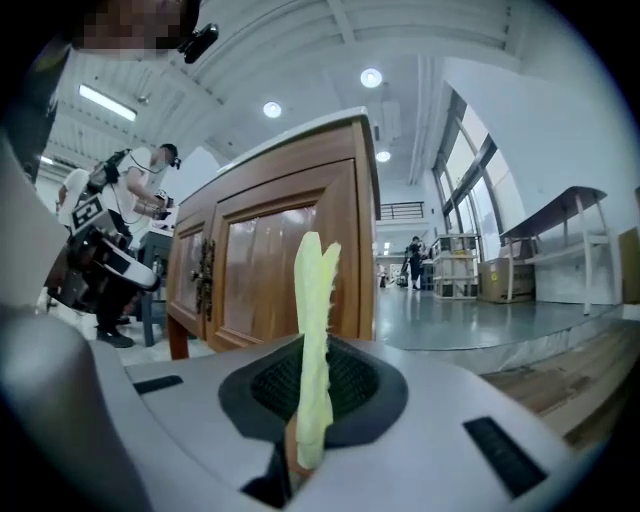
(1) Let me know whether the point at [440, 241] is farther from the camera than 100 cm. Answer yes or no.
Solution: Yes.
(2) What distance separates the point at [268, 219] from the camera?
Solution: 20.4 cm.
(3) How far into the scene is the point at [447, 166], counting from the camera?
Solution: 326.8 cm.
